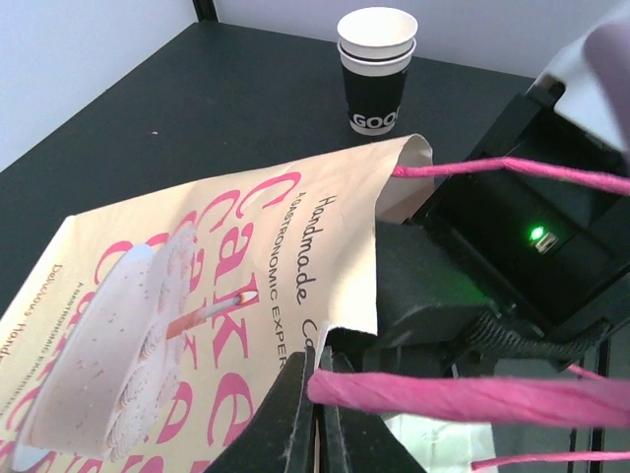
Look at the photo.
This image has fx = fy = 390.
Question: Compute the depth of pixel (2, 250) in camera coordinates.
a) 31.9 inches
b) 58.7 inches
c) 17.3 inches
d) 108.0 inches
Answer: c) 17.3 inches

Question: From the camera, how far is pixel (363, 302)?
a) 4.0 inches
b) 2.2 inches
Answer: a) 4.0 inches

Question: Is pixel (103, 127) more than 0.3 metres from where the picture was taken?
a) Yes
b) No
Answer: a) Yes

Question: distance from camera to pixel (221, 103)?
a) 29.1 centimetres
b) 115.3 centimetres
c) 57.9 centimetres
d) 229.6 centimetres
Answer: c) 57.9 centimetres

